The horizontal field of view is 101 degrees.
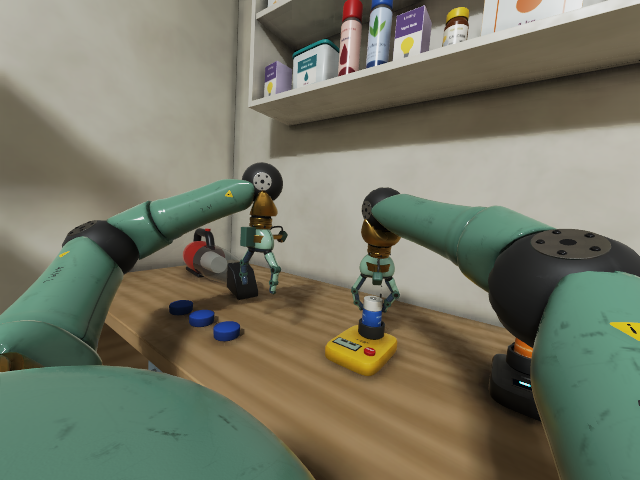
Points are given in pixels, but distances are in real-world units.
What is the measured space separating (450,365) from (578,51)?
1.865 ft

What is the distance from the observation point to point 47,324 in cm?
20.9

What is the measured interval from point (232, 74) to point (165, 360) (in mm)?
1104

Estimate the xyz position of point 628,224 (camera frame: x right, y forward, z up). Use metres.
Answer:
(0.563, 0.480, 0.028)

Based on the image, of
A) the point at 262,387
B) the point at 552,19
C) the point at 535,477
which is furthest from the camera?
the point at 552,19

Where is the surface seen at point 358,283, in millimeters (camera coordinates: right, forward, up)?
(65, 445, -74)

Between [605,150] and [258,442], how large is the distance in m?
0.726

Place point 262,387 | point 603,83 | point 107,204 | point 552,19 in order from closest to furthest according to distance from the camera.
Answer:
1. point 262,387
2. point 552,19
3. point 603,83
4. point 107,204

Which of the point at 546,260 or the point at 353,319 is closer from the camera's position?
the point at 546,260

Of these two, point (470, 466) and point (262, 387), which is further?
point (262, 387)

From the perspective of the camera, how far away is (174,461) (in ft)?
0.231

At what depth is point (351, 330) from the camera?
47.7 centimetres

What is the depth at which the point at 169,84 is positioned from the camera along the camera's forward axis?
2.925ft

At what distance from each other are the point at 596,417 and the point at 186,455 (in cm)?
14.4

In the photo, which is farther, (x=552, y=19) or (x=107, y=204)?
(x=107, y=204)

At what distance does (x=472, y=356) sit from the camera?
1.501 ft

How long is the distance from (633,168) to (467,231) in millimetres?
509

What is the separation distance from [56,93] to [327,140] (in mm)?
727

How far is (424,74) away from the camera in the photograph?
1.793 ft

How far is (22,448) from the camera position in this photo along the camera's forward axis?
64 mm

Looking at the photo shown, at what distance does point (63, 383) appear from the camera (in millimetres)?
93

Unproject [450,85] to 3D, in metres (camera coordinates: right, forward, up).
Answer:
(0.290, 0.584, 0.343)

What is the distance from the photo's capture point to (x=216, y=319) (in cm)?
53.6
